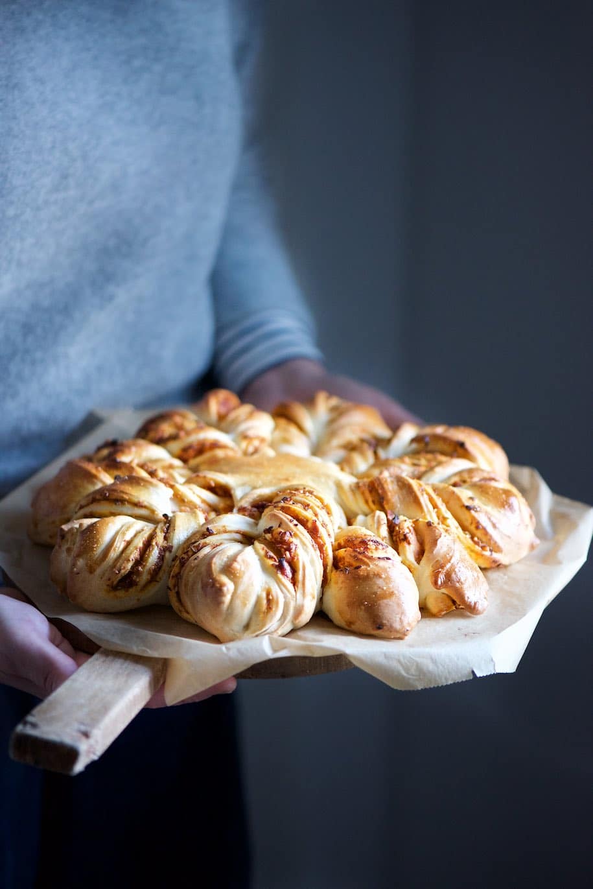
Input: Before I go further, how long is the braided bread loaf at <286, 517> in inches? No need to be exact.
Output: 13 inches.
